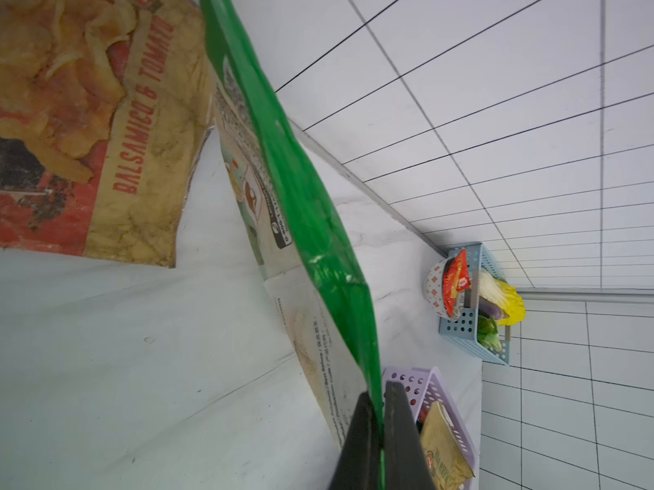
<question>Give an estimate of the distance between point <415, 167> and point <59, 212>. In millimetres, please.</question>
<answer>They're about 372 millimetres apart.</answer>
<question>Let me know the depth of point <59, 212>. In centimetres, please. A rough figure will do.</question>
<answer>About 20 centimetres from the camera.</answer>
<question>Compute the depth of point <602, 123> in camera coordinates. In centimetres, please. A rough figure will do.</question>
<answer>26 centimetres from the camera.</answer>
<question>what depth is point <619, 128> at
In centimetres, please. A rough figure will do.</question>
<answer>It's about 26 centimetres away.</answer>
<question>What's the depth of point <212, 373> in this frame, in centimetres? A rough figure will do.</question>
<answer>Approximately 26 centimetres.</answer>
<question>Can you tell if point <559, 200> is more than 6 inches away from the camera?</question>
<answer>Yep.</answer>
